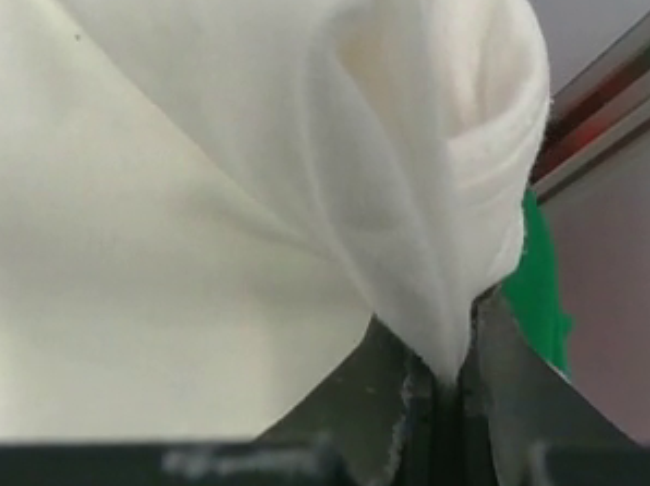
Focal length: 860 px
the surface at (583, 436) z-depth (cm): 7.8
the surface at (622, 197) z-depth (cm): 33.7
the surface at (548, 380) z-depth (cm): 9.4
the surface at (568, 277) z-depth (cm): 37.8
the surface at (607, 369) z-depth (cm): 35.5
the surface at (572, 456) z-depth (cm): 3.4
